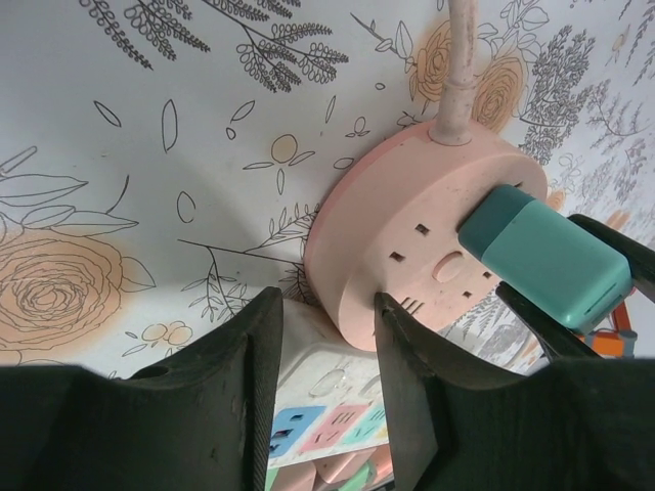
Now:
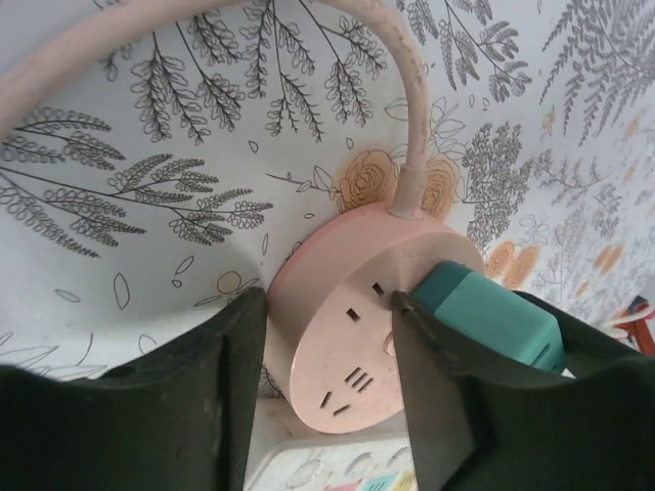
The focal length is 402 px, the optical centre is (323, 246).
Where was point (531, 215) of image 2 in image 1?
[571, 154]
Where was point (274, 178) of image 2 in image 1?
[358, 23]
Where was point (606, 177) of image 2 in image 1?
[642, 130]
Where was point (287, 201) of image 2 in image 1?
[363, 58]
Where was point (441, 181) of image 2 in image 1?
[508, 85]
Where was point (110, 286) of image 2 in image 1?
[157, 116]
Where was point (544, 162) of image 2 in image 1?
[600, 94]
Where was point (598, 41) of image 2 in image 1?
out of view
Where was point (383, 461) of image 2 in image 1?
hidden
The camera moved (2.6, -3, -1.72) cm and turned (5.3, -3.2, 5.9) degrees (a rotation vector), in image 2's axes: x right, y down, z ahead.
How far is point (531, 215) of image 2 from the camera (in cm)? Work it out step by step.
Same point in image 1: (571, 154)
Lens distortion: small
Corrected for the turn = (571, 154) rotated by (-5.3, 3.2, -5.9) degrees = (588, 163)
Disparity in x = 588 - 531 = 57 px
Pixels from centre = 588 - 323 = 265 px
Depth = (focal length × move right - pixels from centre × move ahead) / disparity = (402 × 2.6 - 265 × (-1.72)) / 57 = (1045.2 - (-455.8)) / 57 = 1501 / 57 = 26.3 cm
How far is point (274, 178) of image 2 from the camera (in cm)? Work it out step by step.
Same point in image 1: (358, 23)
Lens distortion: small
Corrected for the turn = (358, 23) rotated by (-5.3, 3.2, -5.9) degrees = (358, 65)
Disparity in y = 65 - 178 = -113 px
Pixels from centre = 65 - 246 = -181 px
Depth = (focal length × move down - pixels from centre × move ahead) / disparity = (402 × (-3) - (-181) × (-1.72)) / (-113) = (-1206 - 311.32) / (-113) = -1517.32 / (-113) = 13.4 cm
